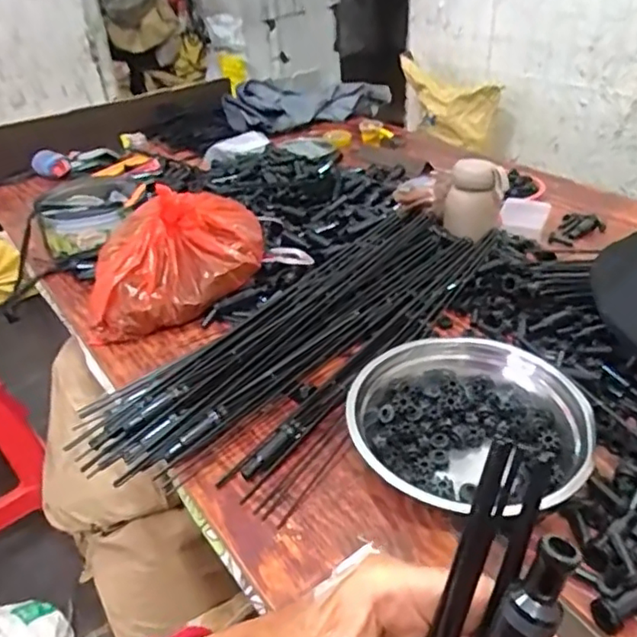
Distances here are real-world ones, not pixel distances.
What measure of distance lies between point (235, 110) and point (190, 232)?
0.788m

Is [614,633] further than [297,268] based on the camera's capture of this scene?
No

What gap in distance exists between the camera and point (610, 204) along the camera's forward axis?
1.107m

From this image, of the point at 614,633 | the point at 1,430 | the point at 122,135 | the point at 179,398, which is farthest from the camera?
the point at 122,135

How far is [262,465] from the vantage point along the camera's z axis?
590 millimetres

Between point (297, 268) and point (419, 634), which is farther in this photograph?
point (297, 268)

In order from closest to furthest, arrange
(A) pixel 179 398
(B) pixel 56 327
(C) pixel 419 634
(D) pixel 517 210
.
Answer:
(C) pixel 419 634 < (A) pixel 179 398 < (D) pixel 517 210 < (B) pixel 56 327

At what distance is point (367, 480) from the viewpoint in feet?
1.884

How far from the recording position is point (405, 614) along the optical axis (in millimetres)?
239

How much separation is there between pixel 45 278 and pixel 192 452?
515 mm

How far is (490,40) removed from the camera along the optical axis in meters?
2.191

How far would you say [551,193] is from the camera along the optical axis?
1.105 metres

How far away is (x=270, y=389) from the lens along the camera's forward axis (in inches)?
26.06

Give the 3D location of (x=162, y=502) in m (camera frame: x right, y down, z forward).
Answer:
(-0.256, 0.301, 0.983)

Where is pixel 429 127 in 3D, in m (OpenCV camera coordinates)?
(0.406, -0.698, 2.179)

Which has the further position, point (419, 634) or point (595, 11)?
point (595, 11)

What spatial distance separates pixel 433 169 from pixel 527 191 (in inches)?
8.39

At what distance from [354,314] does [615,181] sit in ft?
5.336

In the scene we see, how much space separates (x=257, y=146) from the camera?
1.364 metres

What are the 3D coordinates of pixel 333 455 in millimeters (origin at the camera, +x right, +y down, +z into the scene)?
(15, 137, 603)

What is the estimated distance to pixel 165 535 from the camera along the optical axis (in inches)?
40.06

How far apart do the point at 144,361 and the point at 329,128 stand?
97.7cm

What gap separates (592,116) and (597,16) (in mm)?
302
